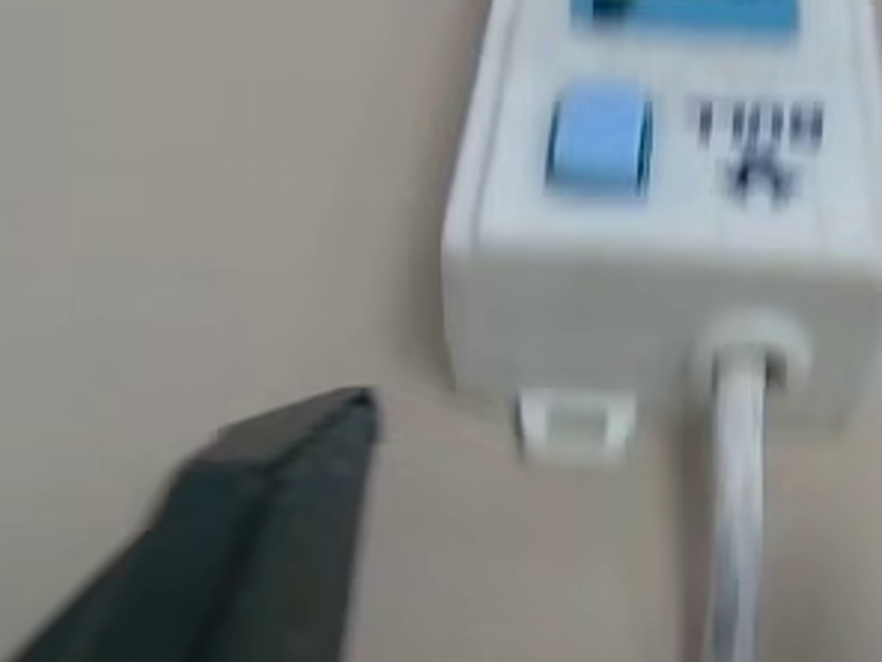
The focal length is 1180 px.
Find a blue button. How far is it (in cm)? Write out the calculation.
Pixel: (600, 141)
Edge pixels: (549, 140), (651, 140)
Apparent size = 651 - 549 = 102 px
True size ≈ 1.2 cm
Distance = focal length × true size / apparent size = 1180 × 1.2 / 102 = 13.9 cm
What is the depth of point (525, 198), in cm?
14.2
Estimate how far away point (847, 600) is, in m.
0.145
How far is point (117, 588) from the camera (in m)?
0.069
